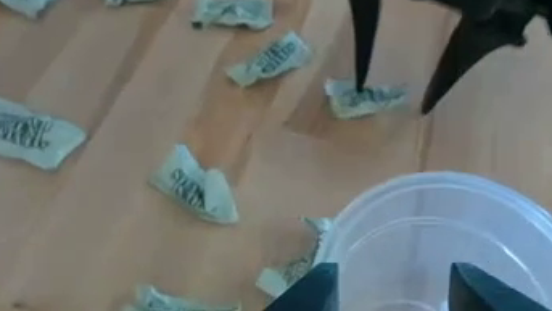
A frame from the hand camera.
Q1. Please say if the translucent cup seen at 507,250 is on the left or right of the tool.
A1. right

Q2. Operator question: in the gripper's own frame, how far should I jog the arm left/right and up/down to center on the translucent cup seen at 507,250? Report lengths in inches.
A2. 2.1 inches right, 1.6 inches down

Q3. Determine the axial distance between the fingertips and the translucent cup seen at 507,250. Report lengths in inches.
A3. 4.1 inches

